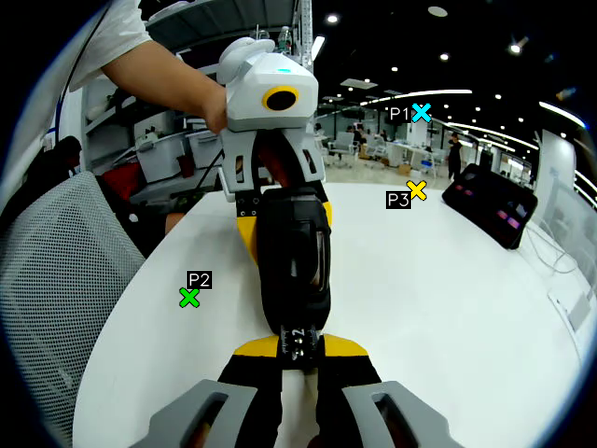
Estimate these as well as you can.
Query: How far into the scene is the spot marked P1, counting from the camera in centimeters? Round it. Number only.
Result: 373
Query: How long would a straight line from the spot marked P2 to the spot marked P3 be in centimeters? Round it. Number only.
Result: 54
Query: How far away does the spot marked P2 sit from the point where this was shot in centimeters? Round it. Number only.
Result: 16
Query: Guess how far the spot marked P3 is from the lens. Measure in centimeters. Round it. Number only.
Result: 45
